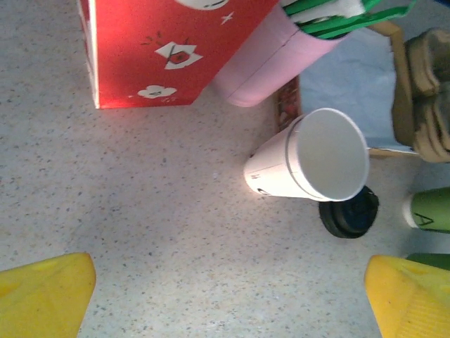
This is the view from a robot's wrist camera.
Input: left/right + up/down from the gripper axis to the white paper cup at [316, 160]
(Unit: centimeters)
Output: right by 7.9 / down by 3.3
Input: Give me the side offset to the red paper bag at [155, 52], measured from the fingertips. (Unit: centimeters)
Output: left by 5.5
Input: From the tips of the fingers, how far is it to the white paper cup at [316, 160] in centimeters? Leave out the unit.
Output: 18.0
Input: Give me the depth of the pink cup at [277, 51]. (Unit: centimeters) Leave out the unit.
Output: 24.9
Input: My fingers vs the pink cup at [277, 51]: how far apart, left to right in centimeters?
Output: right by 4.3
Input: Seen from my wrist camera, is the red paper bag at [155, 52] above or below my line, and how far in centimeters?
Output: up by 5.8
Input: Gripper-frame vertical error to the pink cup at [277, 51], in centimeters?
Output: up by 5.5
